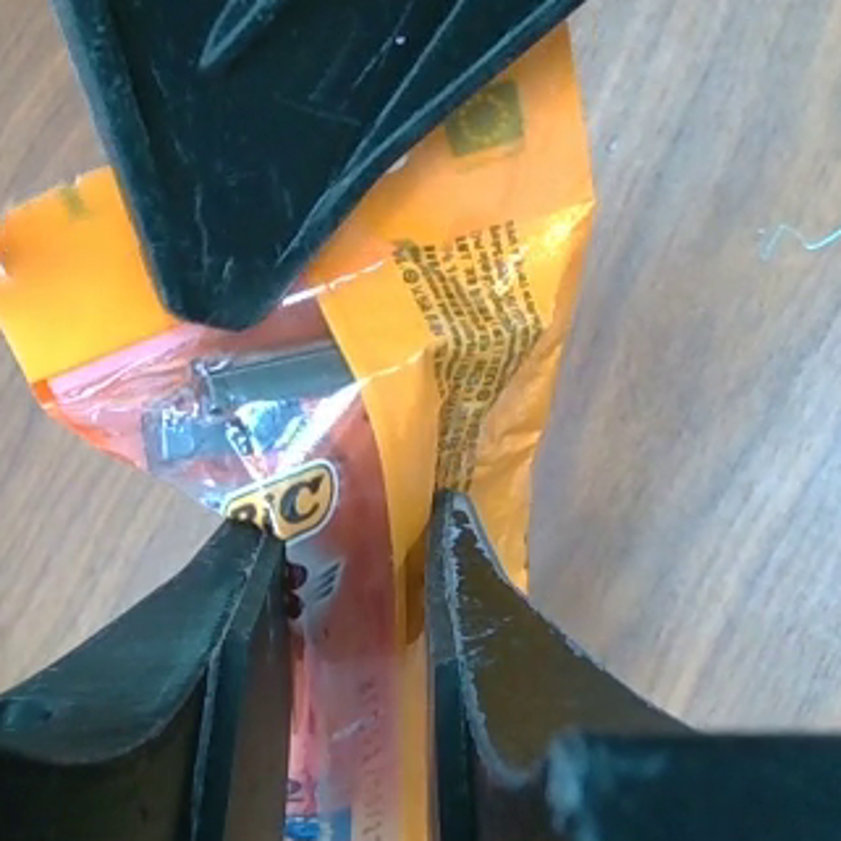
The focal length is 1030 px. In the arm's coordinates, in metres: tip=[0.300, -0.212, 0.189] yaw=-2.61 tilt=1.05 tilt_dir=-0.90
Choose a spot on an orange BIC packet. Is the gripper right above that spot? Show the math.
Orange BIC packet: pixel (394, 381)
Where the gripper would land: (512, 528)
Offset right in the picture ≈ 0.012 m (measured parallel to the ground, though from here the point appears left of the landing spot)
Offset up in the picture ≈ 0.014 m
Picture right, in the arm's axes = (cos(yaw), sin(yaw)) = (cos(-2.61), sin(-2.61)) = (-0.862, -0.507)
Picture up, in the arm's axes = (-sin(yaw), cos(yaw)) = (0.507, -0.862)
Move = offset right × picture right + offset up × picture up = 0.012 × (-0.862, -0.507) + 0.014 × (0.507, -0.862) = (-0.003, -0.018) m
Goal = tip + move = (0.300, -0.212) + (-0.003, -0.018) = (0.297, -0.230) m
Length of the move = √((-0.003)² + (-0.018)²) = 0.018 m
Lined up (within 0.02 m)? 0.018 < 0.02, so yes
